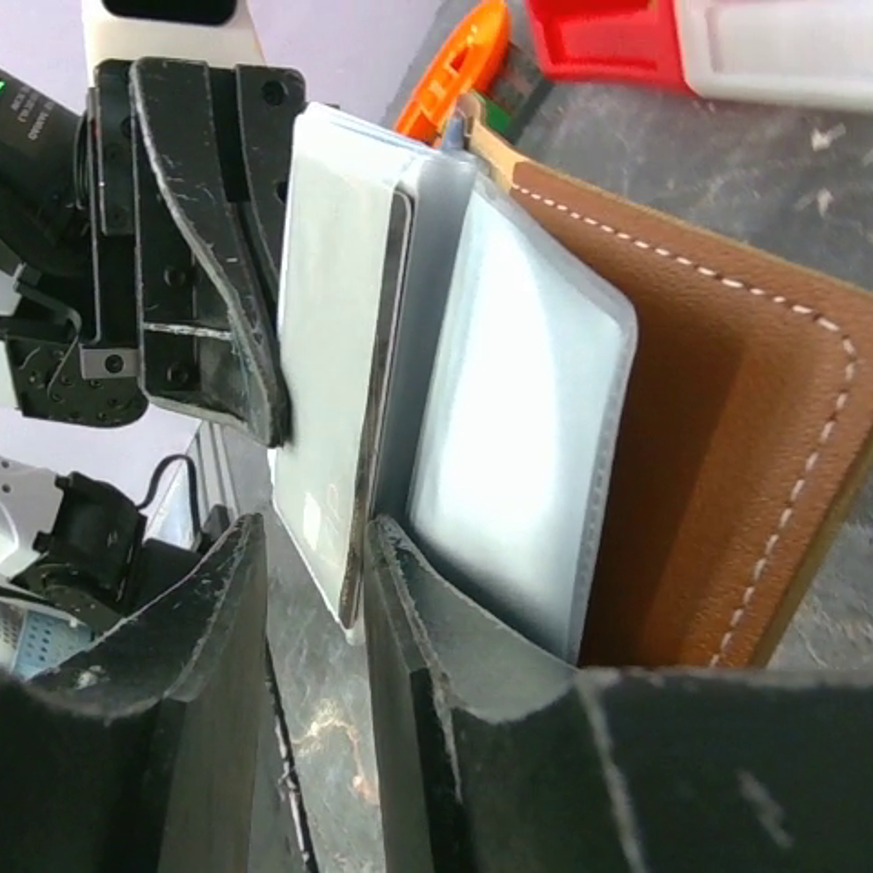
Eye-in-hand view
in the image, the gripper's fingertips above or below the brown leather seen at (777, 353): Below.
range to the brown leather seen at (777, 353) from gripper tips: 3.5 inches.
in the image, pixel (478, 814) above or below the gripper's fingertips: Below.
